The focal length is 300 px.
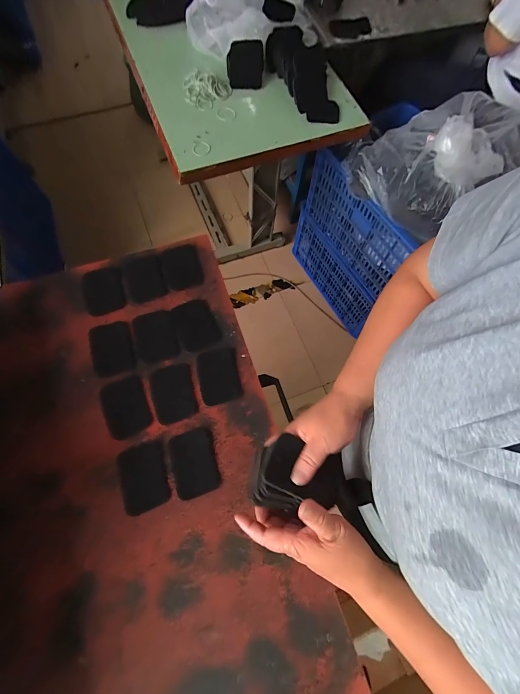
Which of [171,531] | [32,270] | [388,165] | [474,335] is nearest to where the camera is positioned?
[474,335]

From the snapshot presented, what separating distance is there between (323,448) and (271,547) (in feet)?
0.381

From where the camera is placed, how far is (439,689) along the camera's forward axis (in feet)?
0.867

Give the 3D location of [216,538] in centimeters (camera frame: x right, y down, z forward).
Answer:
(-6.0, 26.2, 40.7)

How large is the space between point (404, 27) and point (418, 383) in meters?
1.170

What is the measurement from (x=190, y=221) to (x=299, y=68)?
89.0 cm

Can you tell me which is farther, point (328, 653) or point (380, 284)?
point (380, 284)

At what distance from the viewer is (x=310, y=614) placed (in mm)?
378

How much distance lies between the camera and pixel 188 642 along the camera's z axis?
369mm

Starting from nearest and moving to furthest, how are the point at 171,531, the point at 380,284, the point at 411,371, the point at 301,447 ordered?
the point at 411,371
the point at 301,447
the point at 171,531
the point at 380,284

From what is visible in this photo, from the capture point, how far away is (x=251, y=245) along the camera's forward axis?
1.443 m

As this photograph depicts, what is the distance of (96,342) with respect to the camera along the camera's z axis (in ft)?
1.584

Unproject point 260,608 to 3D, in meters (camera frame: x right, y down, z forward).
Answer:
(0.000, 0.334, 0.381)

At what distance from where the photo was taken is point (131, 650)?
14.42 inches

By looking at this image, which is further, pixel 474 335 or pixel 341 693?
pixel 341 693

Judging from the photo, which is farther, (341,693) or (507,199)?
(341,693)

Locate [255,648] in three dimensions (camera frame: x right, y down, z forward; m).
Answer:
(-0.005, 0.374, 0.369)

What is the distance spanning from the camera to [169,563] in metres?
0.394

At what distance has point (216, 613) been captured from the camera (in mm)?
380

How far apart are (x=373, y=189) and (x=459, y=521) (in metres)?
0.847

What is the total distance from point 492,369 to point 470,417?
36mm

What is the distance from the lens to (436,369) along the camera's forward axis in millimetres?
236

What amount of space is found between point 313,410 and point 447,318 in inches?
6.78
